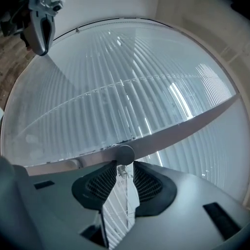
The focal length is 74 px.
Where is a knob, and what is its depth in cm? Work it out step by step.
Location: (124, 154)
Endpoints: (125, 144), (125, 165)
Apparent span = 165 - 144 = 21 px
Physical span ≈ 3.3 cm
Distance = focal length * physical span / apparent span = 74 * 3.3 / 21 = 11.6 cm
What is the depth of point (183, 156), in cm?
12.3
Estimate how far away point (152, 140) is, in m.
0.123
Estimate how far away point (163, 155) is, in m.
0.126
